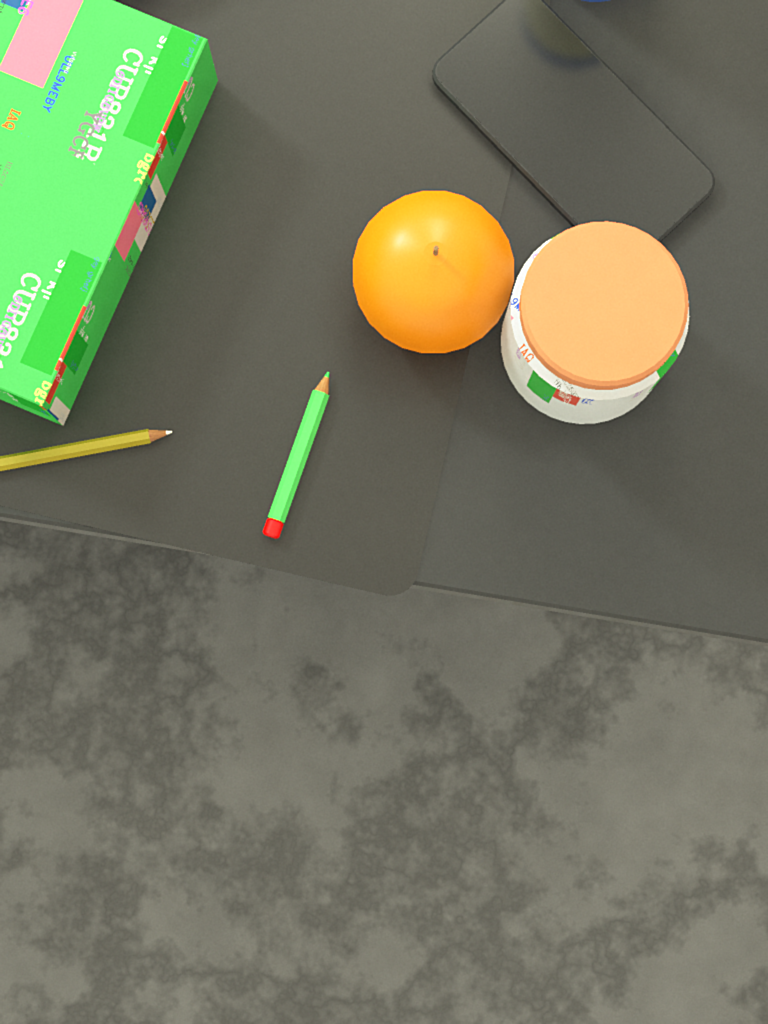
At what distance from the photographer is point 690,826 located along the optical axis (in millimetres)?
1561

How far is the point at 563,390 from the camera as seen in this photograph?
863 millimetres

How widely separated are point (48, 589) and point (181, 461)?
2.231ft

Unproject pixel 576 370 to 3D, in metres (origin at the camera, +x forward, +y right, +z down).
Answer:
(0.845, 0.090, -0.066)

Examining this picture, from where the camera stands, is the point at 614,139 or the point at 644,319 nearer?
the point at 644,319

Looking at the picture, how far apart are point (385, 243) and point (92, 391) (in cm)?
17.8

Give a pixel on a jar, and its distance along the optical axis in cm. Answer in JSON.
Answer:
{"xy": [594, 322], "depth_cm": 84.7}

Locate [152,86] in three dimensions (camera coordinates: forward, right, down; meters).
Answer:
(0.897, -0.115, -0.212)

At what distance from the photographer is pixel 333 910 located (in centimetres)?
155.2

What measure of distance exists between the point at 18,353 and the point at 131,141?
0.392 feet

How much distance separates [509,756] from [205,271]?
735mm

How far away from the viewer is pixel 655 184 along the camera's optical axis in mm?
945

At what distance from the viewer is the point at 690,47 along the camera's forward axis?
0.96m

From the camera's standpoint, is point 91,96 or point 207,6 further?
point 207,6

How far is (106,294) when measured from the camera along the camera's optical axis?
913 millimetres

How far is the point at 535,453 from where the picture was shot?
93.8cm

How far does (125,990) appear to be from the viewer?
1.54 metres
